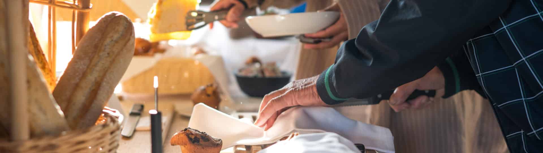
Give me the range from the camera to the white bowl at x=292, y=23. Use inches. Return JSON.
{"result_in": 46.1}
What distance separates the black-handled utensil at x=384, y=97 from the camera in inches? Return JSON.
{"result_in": 44.5}
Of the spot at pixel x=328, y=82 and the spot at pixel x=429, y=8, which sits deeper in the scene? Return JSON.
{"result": "spot at pixel x=328, y=82"}
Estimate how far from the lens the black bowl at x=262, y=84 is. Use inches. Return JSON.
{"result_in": 69.3}
